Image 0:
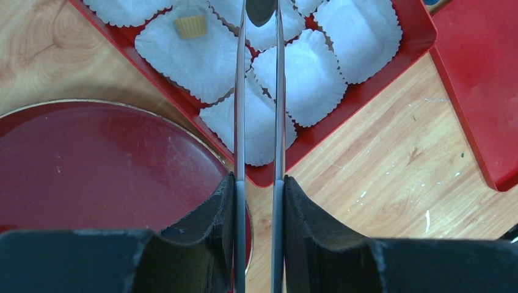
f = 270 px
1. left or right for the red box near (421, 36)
Right, I think.
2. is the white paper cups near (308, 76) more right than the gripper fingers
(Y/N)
Y.
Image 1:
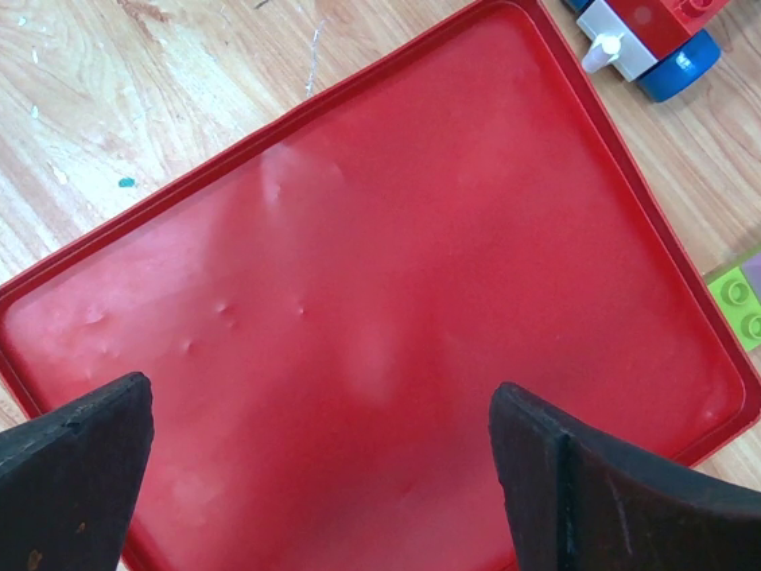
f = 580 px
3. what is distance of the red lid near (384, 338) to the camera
Roughly 22.7 centimeters.
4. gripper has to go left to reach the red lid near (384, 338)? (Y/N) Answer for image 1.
N.
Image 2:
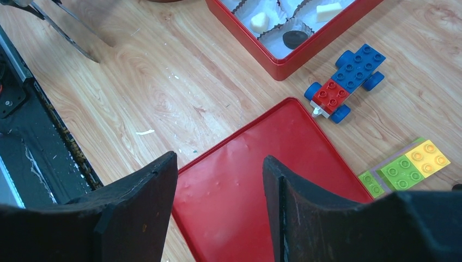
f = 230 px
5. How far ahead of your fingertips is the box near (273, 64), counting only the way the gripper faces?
Looks like 18.8 centimeters.
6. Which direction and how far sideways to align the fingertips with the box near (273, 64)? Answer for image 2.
Just about 6.5 centimeters right.
